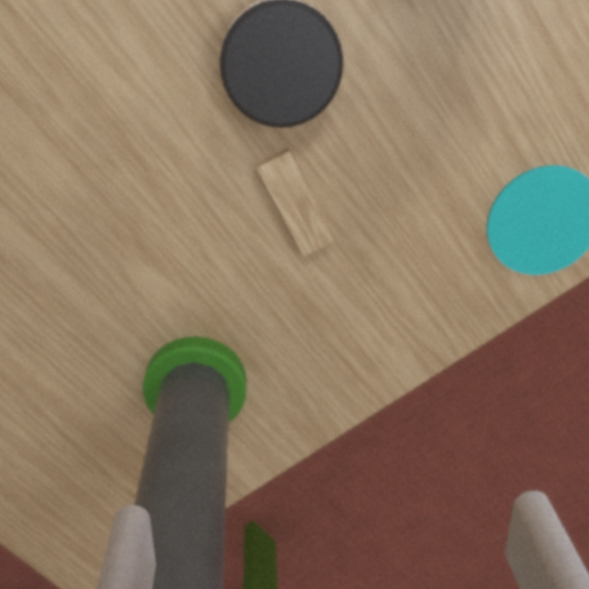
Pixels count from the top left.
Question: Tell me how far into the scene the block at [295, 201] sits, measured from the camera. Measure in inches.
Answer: about 21.0 inches

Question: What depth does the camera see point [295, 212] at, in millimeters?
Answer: about 537 millimeters

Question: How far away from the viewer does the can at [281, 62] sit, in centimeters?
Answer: about 46.8 centimeters

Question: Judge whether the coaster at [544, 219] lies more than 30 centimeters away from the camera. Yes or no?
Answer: yes

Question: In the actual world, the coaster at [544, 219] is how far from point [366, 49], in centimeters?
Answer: about 19.9 centimeters

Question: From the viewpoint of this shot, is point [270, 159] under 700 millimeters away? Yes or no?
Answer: yes

